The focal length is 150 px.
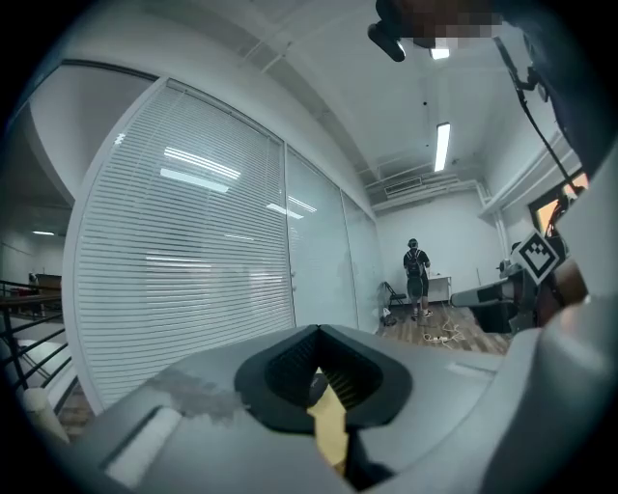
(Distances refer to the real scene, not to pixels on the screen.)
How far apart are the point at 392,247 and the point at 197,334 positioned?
3.865m

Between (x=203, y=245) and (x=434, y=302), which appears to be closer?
(x=203, y=245)

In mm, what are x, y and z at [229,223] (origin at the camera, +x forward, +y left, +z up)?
(701, 431, 129)

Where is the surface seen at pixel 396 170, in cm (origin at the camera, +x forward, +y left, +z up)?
(301.2, -206.6, 189.4)

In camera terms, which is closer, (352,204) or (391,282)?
(352,204)

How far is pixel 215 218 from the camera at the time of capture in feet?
2.116

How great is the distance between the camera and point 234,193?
74.4 cm

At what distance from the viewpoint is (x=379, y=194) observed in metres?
3.487

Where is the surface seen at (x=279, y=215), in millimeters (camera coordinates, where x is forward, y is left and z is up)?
(1008, 226, 229)

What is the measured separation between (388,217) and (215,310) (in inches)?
155.26

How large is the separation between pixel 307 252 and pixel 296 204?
41.5cm

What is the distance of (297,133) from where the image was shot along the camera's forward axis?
143.0 cm

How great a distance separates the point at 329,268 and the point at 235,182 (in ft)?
3.558

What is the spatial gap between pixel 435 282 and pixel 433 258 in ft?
2.071

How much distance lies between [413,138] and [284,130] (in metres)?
2.679

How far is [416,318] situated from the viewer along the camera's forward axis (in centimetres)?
261.6

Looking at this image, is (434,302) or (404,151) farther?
(434,302)

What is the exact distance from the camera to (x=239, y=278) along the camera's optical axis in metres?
0.701

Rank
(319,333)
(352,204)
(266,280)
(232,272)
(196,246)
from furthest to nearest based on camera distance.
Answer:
(352,204) > (266,280) > (232,272) > (196,246) > (319,333)

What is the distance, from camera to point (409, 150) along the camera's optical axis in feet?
8.006

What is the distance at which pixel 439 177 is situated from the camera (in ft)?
8.998

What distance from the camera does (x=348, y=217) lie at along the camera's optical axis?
79.70 inches

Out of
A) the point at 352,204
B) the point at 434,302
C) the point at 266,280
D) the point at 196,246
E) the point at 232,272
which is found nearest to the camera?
the point at 196,246
